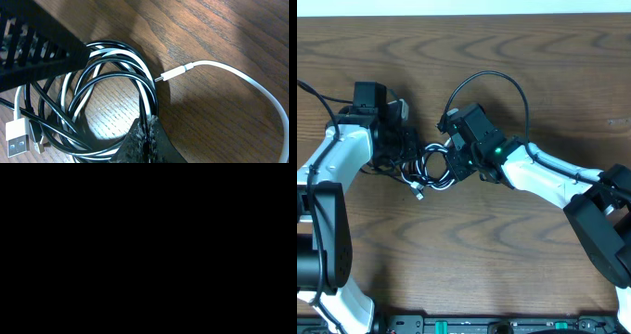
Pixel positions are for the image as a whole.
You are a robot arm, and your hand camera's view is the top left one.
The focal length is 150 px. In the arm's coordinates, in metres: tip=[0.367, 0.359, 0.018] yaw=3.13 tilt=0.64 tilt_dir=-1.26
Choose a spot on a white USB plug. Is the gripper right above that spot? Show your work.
White USB plug: pixel (16, 140)
Spot straight below the gripper: (149, 129)
Error right in the image: about -0.109 m
Error up in the image: about -0.010 m
Image right, in the arm's axes = (cos(yaw), sin(yaw)) = (cos(3.13), sin(3.13)) = (-1.000, 0.012)
Image up, in the arm's axes = (-sin(yaw), cos(yaw)) = (-0.012, -1.000)
Move = error right * image right + error up * image up = -0.109 * (-1.000, 0.012) + (-0.010) * (-0.012, -1.000) = (0.109, 0.009) m
Goal = tip + move = (0.367, 0.359) + (0.109, 0.009) = (0.476, 0.368) m
Length of the move = sqrt(0.109^2 + 0.009^2) = 0.109 m
Lined up (within 0.02 m)? 0.109 >= 0.02, so no
